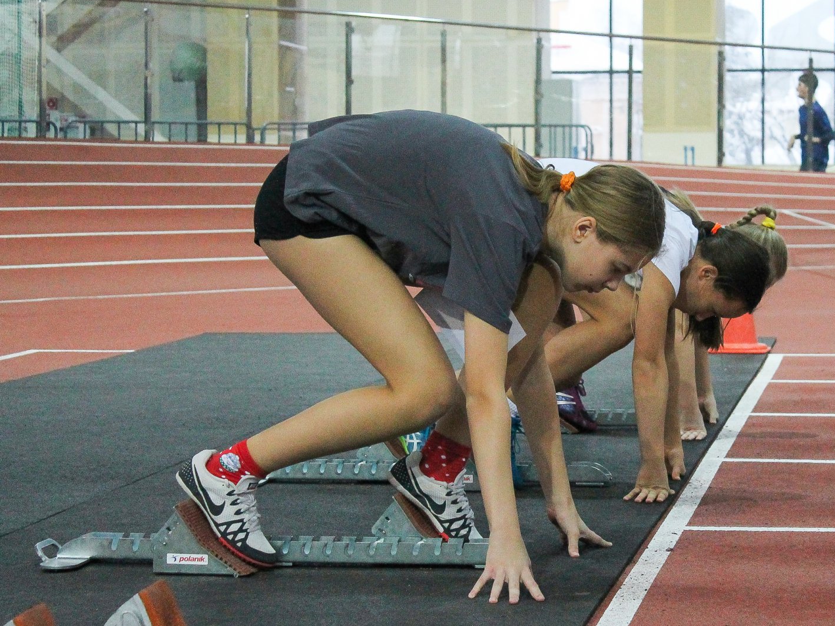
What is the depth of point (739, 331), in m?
6.22
